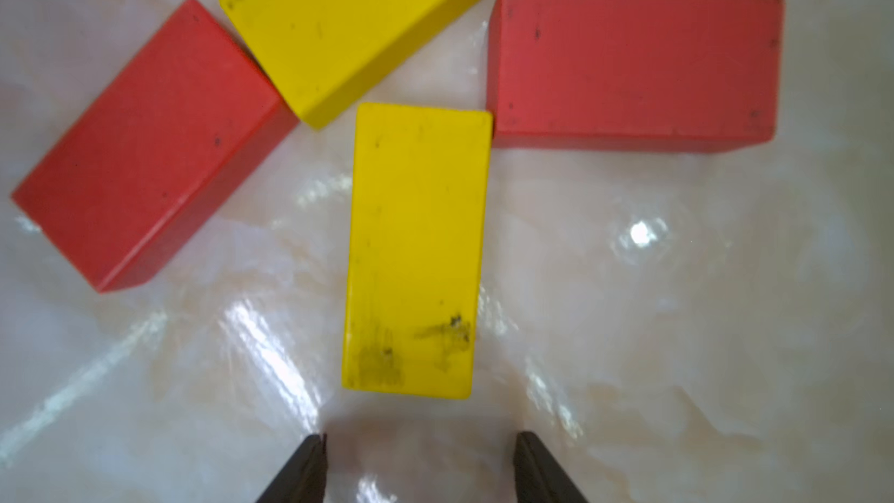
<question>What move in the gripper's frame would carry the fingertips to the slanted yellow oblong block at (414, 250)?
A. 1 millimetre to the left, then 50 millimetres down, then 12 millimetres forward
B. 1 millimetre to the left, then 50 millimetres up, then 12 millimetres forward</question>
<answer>B.</answer>
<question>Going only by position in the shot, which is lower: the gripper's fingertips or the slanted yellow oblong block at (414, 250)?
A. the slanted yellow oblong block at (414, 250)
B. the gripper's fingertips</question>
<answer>B.</answer>
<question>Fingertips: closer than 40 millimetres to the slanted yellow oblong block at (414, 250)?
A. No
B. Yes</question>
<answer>A.</answer>
